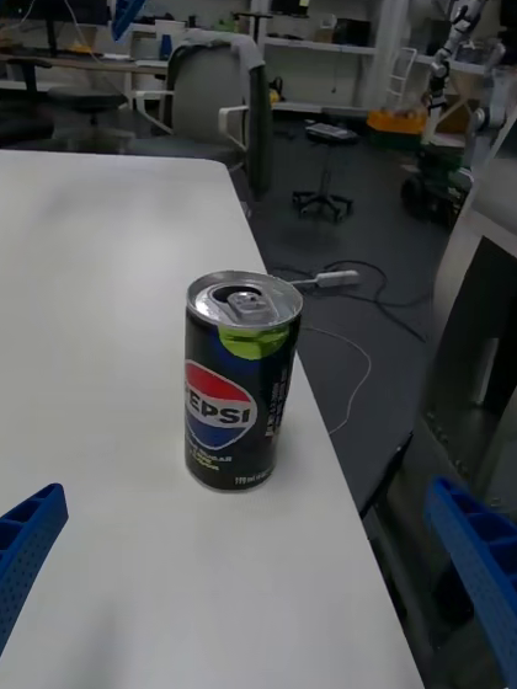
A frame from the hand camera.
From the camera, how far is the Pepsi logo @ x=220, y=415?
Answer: approx. 22.2 cm
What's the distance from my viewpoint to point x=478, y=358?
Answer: approx. 35.9 cm
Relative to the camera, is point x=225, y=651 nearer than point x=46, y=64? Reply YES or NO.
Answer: YES
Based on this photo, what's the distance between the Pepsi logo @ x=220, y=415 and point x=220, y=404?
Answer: approx. 0.7 cm
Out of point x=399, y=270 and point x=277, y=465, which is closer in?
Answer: point x=277, y=465
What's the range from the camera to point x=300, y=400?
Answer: approx. 32.2 cm
